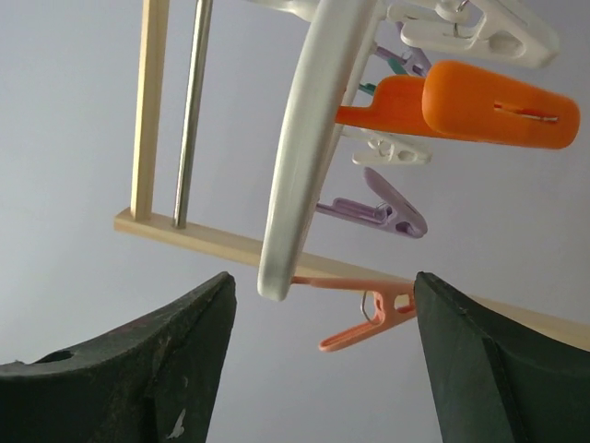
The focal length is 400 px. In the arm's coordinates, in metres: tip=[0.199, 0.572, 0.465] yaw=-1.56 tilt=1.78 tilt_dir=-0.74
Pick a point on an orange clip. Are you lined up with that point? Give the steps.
Orange clip: at (390, 316)
Going straight down, the gripper lands at: (327, 279)
Gap right in the picture ≈ -0.014 m, after correcting for the viewing angle (in raw pixels, the point is right of the landing spot)
Gap up in the picture ≈ 0.026 m, after correcting for the viewing angle (in raw pixels, the point is below the landing spot)
Picture right, in the arm's axes = (cos(yaw), sin(yaw)) = (cos(-1.56), sin(-1.56)) = (0.011, -1.000)
Picture up, in the arm's axes = (-sin(yaw), cos(yaw)) = (1.000, 0.011)
Move = gap right × picture right + gap up × picture up = -0.014 × (0.011, -1.000) + 0.026 × (1.000, 0.011) = (0.026, 0.014) m
Goal = tip + move = (0.199, 0.572) + (0.026, 0.014) = (0.225, 0.586) m
Distance to move = √(0.026² + 0.014²) = 0.030 m
Lined up (within 0.02 m)? 0.030 ≥ 0.02, so no
